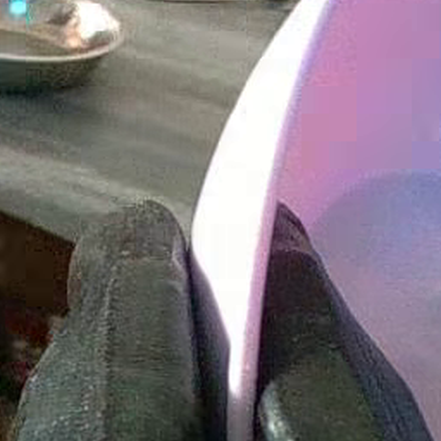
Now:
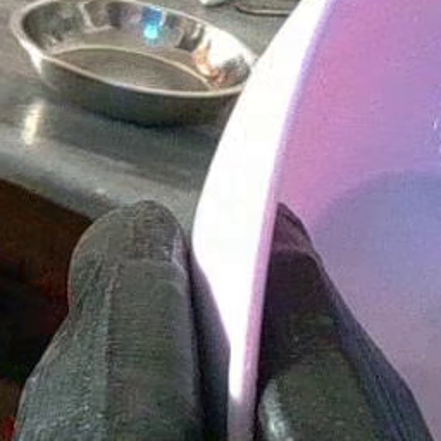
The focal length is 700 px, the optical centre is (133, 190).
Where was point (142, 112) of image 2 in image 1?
out of view
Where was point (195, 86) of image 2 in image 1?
[57, 54]
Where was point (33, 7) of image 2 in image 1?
out of view
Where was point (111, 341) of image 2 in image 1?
on the gripper
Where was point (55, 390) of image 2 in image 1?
on the gripper
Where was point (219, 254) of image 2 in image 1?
on the gripper
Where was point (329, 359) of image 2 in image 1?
on the gripper
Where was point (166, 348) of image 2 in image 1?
on the gripper
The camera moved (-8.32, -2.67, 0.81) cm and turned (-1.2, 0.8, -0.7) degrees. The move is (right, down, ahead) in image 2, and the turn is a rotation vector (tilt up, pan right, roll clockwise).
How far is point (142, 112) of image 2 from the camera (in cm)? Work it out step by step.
Match in image 1: out of view, so can't triangulate
Depth by eye ≈ 36.0 cm
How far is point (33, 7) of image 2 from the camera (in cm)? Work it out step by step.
Match in image 1: out of view, so can't triangulate
Depth by eye ≈ 40.7 cm
